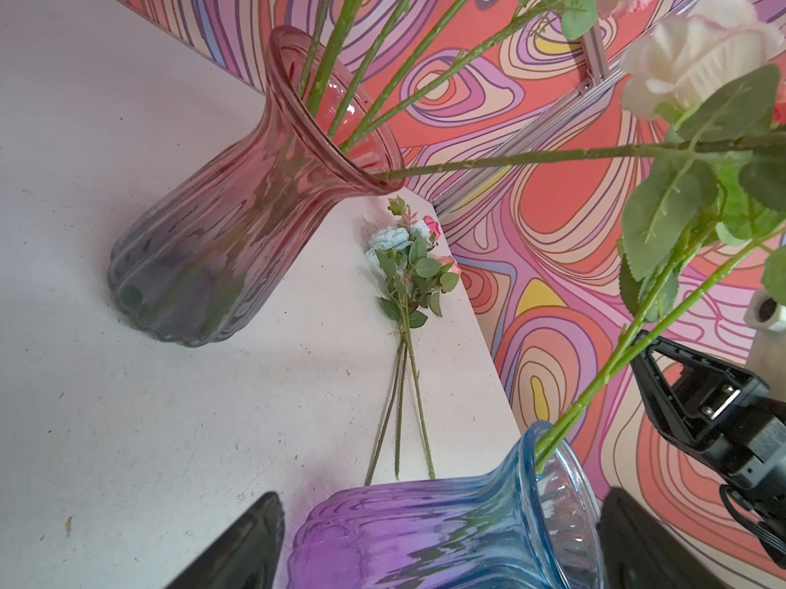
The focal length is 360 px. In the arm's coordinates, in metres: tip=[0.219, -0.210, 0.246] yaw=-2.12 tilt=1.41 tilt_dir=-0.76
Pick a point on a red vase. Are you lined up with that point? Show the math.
Red vase: pixel (201, 261)
Spot straight below the gripper: below the picture
Offset right in the picture ≈ -0.066 m
Offset up in the picture ≈ 0.162 m
Picture right, in the arm's axes = (cos(yaw), sin(yaw)) = (cos(-2.12), sin(-2.12)) = (-0.522, -0.853)
Picture up, in the arm's axes = (-sin(yaw), cos(yaw)) = (0.853, -0.522)
Move = offset right * picture right + offset up * picture up = -0.066 * (-0.522, -0.853) + 0.162 * (0.853, -0.522) = (0.173, -0.028) m
Target = tip + move = (0.219, -0.210) + (0.173, -0.028) = (0.392, -0.238) m
Distance to move = sqrt(0.173^2 + (-0.028)^2) = 0.175 m
Lined up (within 0.02 m)? 0.175 >= 0.02, so no
